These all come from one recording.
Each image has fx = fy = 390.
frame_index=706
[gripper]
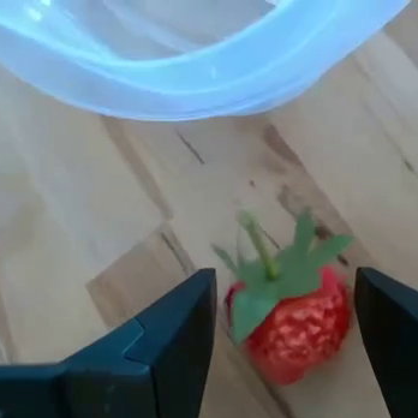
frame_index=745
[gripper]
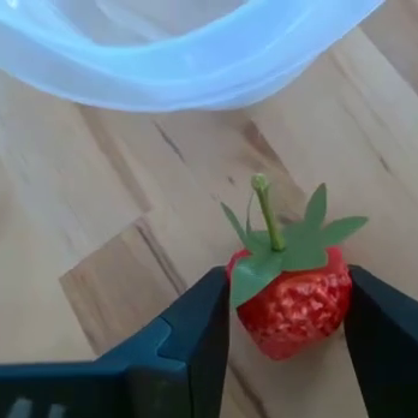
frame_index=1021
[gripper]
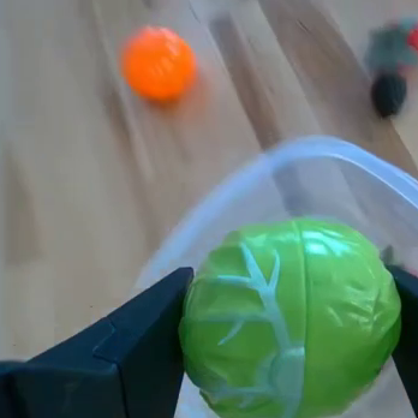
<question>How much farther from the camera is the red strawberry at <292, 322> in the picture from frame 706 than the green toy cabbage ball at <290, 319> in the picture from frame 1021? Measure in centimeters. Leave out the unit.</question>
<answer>3</answer>
